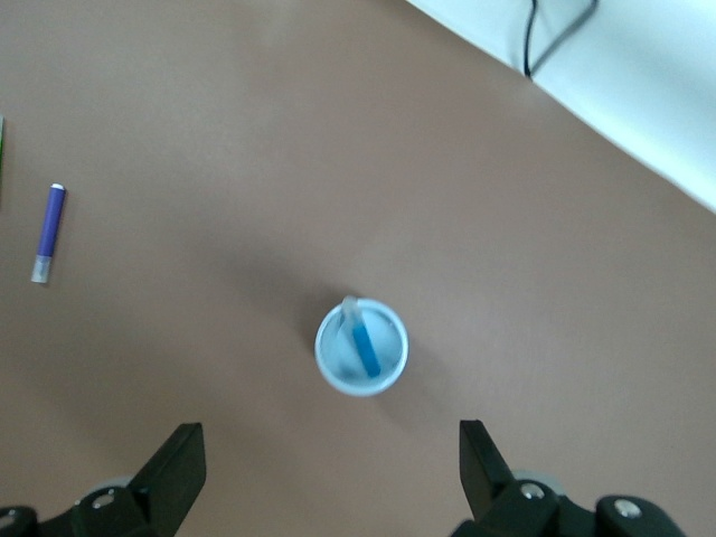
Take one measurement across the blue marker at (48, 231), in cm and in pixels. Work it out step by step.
Actual span ~ 13.1 cm
Edges: (38, 282), (59, 185)
Span in pixels = sqrt((59 - 38)**2 + (282 - 185)**2) = 99 px
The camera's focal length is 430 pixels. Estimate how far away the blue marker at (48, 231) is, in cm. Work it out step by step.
Depth = focal length * actual span / span in pixels = 430 * 13.1 / 99 = 56.9 cm
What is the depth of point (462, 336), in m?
0.501
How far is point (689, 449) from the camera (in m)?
0.461
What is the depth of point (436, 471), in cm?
48.8
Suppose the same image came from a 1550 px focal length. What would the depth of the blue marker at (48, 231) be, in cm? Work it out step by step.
Depth = focal length * actual span / span in pixels = 1550 * 13.1 / 99 = 205.1 cm
